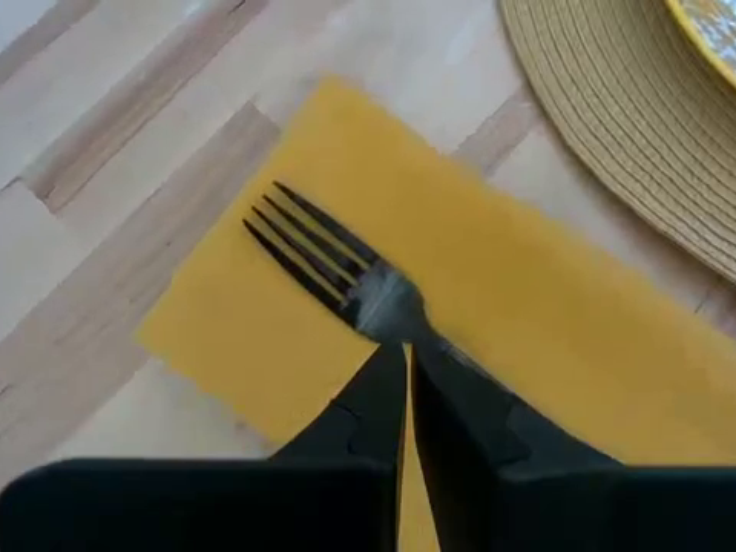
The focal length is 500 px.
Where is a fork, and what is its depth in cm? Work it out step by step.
Position in the image: (362, 289)
Endpoints: (339, 318), (387, 261)
Size in pixels = sqrt((387 - 339)**2 + (318 - 261)**2) = 75 px
True size ~ 2.6 cm
Depth = focal length * true size / size in pixels = 500 * 2.6 / 75 = 17.3 cm
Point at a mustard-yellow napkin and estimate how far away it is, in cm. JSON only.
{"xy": [641, 381], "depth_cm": 16.8}
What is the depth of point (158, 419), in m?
0.17
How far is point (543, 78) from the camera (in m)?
0.18
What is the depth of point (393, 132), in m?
0.18
